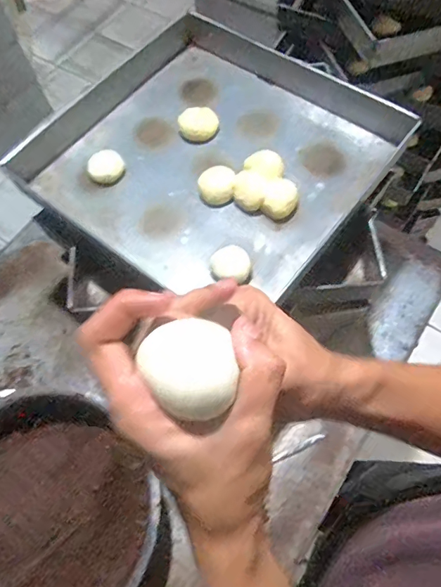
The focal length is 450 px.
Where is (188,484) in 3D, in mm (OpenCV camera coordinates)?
(-16, 98, 227)

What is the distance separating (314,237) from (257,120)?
0.754 ft

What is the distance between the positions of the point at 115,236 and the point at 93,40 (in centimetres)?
218.4

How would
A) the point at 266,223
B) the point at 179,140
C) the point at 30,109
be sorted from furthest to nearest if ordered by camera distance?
the point at 30,109
the point at 179,140
the point at 266,223

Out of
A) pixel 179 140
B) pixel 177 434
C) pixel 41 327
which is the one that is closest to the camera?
pixel 177 434

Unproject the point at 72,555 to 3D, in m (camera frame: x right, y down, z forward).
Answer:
(-0.225, 0.398, 0.675)

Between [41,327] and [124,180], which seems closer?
[124,180]

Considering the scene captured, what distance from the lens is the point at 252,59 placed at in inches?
30.09

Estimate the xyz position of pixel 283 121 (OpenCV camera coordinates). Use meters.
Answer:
(0.104, -0.282, 0.746)

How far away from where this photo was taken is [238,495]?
22.8cm

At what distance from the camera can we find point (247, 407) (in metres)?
0.221

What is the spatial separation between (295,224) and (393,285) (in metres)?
0.299

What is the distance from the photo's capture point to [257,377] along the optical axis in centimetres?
22.0

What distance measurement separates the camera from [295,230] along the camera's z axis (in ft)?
2.192

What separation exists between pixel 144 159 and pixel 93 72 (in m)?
2.003

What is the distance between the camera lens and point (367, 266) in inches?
27.18

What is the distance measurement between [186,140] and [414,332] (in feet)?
1.740

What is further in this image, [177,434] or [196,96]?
[196,96]

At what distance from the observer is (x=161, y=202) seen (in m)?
0.706

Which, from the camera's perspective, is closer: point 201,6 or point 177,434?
point 177,434

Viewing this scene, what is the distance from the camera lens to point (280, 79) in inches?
29.53

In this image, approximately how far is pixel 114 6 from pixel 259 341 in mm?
2767

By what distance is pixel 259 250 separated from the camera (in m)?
0.656
